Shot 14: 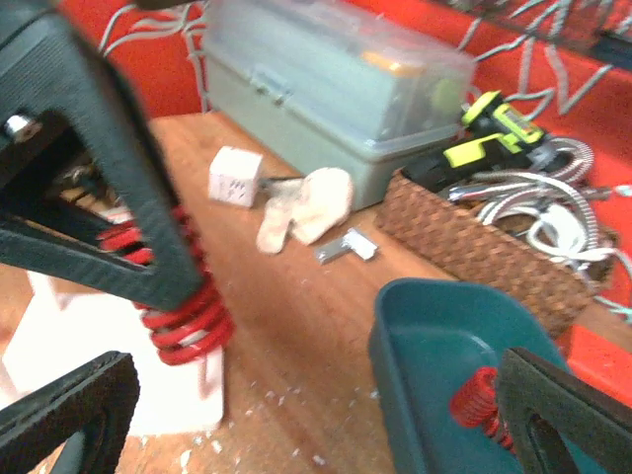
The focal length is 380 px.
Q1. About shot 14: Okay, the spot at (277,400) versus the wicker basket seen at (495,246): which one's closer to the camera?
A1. spot at (277,400)

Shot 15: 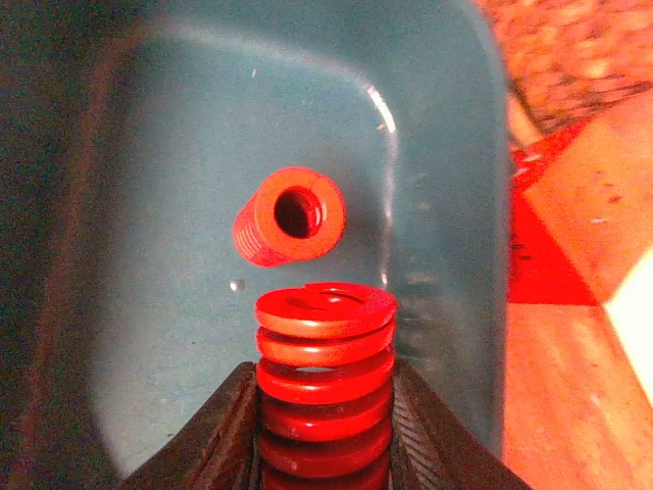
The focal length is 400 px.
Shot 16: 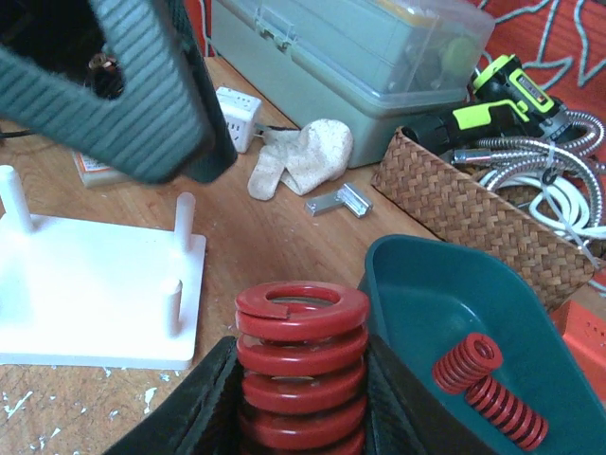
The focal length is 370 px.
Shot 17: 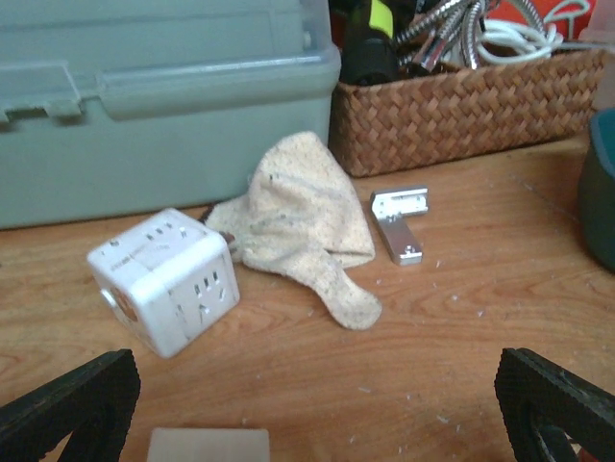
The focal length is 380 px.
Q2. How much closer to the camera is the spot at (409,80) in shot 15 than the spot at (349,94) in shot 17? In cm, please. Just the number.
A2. 13.4

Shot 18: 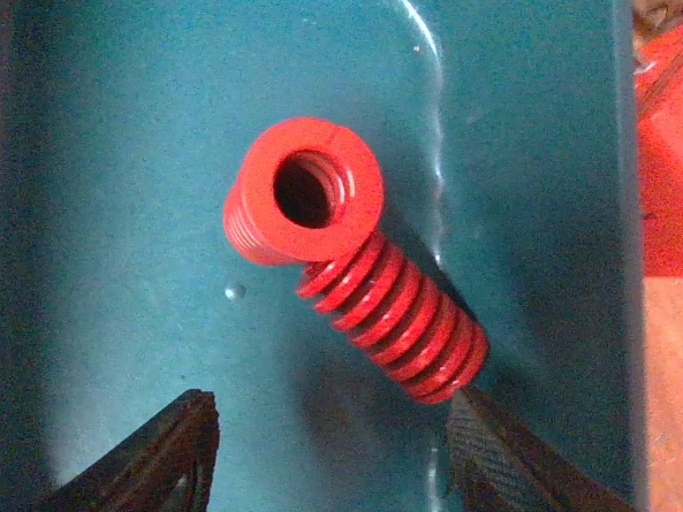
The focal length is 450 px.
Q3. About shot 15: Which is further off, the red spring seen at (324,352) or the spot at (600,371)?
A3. spot at (600,371)

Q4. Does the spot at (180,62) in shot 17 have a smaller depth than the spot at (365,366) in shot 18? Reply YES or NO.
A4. NO

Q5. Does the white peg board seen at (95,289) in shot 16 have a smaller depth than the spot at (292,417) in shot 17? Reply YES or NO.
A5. NO

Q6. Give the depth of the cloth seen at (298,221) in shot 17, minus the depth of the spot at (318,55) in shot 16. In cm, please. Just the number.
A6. -21.6

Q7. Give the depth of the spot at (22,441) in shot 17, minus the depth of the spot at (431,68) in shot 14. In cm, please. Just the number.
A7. -40.3

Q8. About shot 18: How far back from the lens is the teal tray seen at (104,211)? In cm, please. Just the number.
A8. 12.5

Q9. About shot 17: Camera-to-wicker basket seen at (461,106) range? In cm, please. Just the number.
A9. 33.2

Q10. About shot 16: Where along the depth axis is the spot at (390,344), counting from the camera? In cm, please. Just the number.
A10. 31.8

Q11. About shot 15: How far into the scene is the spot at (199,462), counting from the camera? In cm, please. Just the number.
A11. 5.4

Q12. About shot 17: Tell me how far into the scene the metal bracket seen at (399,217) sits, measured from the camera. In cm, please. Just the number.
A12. 29.5

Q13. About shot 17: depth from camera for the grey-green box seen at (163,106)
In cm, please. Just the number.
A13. 26.1

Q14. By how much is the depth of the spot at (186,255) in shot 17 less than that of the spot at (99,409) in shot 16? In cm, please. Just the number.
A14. 3.0

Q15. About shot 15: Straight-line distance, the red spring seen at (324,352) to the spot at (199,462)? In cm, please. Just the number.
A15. 2.8

